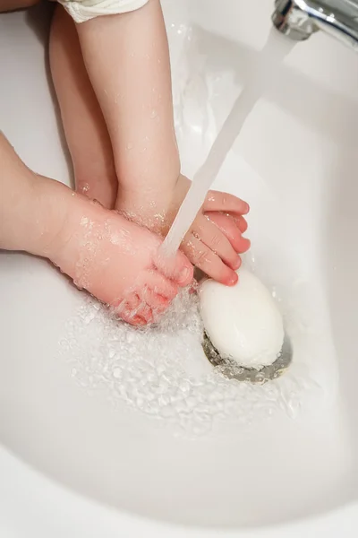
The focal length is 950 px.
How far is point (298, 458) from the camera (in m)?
0.605
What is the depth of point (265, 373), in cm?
67.6
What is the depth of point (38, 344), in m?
0.632
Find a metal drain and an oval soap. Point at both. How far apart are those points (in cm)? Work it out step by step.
Metal drain: at (249, 372), depth ≈ 67.5 cm
Oval soap: at (242, 320), depth ≈ 66.8 cm
Gap in the image plane ≈ 3.8 cm
Depth gap = 67.5 - 66.8 = 0.7 cm
Total distance = √(gap in the image plane² + depth gap²) = √(3.8² + 0.7²) = 3.9 cm
